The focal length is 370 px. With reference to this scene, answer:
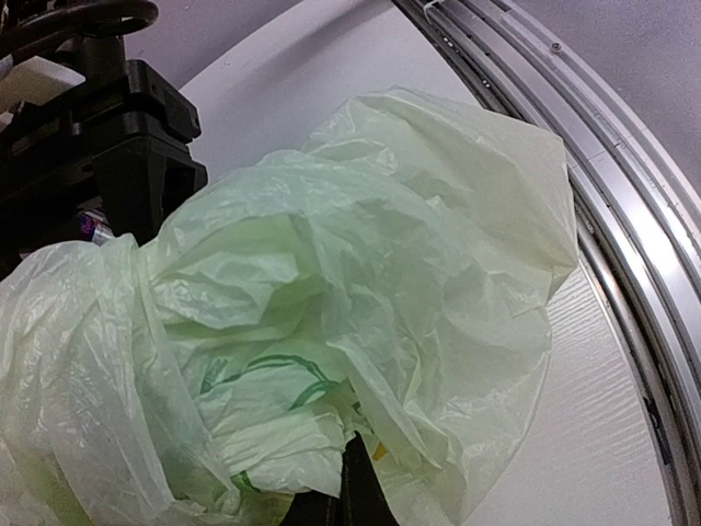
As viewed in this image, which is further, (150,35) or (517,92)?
(150,35)

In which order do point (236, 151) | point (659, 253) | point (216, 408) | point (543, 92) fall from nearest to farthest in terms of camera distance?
point (216, 408), point (659, 253), point (543, 92), point (236, 151)

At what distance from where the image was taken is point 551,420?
0.702 ft

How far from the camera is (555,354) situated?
8.97 inches

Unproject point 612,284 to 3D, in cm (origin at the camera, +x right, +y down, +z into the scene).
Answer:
(19.8, 2.0, 22.1)

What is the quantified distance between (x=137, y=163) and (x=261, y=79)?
1.562ft

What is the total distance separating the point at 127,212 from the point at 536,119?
0.32 meters

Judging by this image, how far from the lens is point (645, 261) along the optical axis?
0.677ft

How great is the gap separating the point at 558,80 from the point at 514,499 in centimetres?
35.1

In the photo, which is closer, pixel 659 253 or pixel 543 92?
pixel 659 253

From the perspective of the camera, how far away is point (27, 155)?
0.09 metres

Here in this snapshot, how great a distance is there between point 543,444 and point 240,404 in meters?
0.24

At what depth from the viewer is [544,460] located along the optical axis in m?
0.21

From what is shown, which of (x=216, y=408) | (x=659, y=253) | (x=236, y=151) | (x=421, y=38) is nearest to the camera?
(x=216, y=408)

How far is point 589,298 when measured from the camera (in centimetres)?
22.8

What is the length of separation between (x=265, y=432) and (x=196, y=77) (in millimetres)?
722

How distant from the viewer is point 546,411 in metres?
0.22

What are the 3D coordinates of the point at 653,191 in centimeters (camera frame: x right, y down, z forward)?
(24.1, -5.1, 21.4)

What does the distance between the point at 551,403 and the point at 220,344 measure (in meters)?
0.24

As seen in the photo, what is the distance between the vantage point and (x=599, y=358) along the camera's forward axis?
0.21 meters

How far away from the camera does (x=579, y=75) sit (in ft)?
0.89

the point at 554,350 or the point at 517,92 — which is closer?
the point at 554,350

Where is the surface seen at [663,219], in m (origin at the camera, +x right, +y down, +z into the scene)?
(0.241, -0.028, 0.205)
